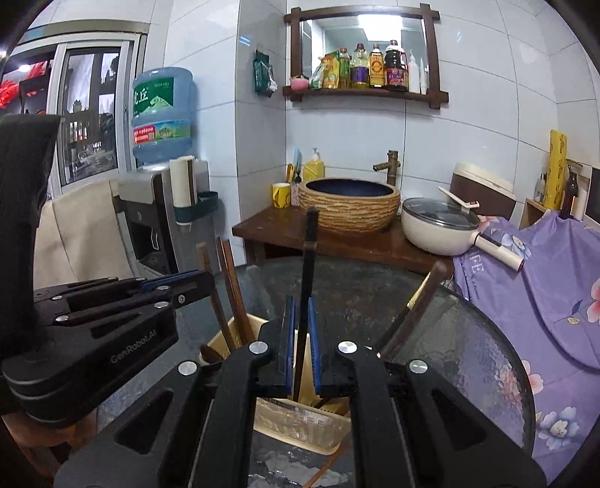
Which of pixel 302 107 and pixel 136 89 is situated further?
pixel 302 107

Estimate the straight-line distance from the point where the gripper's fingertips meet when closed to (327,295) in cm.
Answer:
38.1

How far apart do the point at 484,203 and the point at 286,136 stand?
3.193 ft

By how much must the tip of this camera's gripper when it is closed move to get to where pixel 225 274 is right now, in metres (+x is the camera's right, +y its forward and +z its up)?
(-0.071, 0.080, 0.006)

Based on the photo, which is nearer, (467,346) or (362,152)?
(467,346)

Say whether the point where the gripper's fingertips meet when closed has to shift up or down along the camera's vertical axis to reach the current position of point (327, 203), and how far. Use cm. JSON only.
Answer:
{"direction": "up", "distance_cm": 15.7}

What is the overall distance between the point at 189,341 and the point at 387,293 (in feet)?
1.408

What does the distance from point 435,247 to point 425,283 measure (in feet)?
1.802

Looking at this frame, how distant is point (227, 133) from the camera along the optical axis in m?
0.787

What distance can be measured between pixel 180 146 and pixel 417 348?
978mm

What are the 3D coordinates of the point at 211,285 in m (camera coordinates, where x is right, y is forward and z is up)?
(-0.063, 0.154, -0.031)

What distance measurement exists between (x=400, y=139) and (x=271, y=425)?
1087 millimetres

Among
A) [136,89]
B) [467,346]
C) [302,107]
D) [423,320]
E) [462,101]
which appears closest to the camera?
[467,346]

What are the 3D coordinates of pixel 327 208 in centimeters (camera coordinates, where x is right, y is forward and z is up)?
(8.8, 71.9, 10.5)

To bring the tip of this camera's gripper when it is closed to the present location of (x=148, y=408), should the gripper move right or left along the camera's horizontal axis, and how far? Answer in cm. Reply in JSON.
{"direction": "left", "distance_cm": 4.5}

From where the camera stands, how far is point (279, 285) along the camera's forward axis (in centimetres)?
53.3

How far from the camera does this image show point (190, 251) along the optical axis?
2.914 feet

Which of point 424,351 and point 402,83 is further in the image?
point 402,83

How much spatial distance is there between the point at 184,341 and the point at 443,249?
709mm

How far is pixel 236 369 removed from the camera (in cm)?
6.4

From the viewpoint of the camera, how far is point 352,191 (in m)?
0.988

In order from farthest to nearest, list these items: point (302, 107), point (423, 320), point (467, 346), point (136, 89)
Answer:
point (302, 107) > point (136, 89) > point (423, 320) > point (467, 346)

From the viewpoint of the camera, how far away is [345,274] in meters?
0.573

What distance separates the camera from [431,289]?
155 mm

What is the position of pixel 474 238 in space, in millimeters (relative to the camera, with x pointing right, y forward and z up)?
(522, 544, 11)

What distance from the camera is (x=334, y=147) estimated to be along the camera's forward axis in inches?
41.00

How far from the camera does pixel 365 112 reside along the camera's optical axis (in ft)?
2.994
